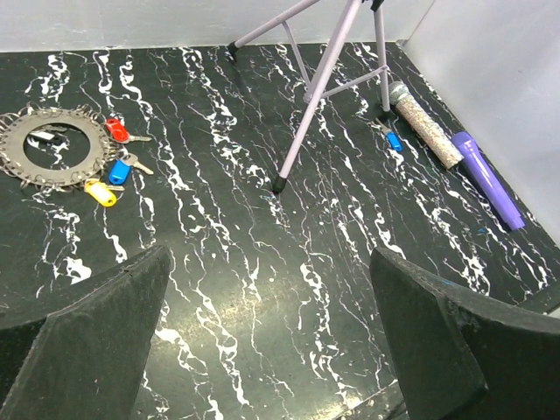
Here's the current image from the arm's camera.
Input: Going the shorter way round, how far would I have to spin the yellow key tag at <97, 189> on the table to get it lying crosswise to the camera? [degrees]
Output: 35°
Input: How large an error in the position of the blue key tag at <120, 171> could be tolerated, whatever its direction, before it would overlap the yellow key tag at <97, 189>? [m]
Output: 0.011 m
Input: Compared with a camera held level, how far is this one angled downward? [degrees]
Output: 55°
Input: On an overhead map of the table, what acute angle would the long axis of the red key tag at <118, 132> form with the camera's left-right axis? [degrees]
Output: 49°
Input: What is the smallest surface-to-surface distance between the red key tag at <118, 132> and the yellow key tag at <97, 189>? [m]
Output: 0.081 m
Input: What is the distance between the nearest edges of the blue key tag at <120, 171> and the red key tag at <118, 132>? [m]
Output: 0.039 m
